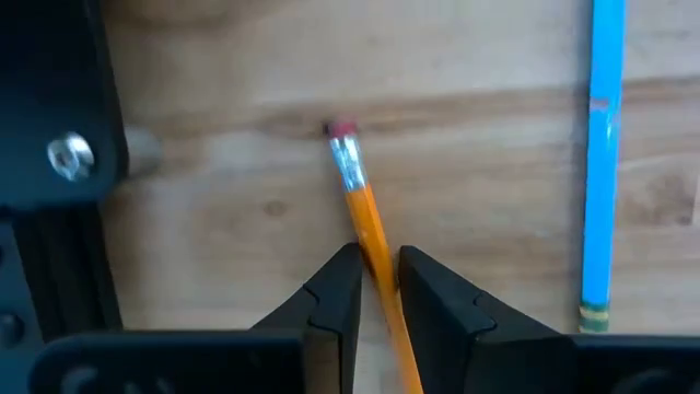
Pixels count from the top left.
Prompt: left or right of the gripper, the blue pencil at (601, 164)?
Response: right

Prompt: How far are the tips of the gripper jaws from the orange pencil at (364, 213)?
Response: 1.8 cm

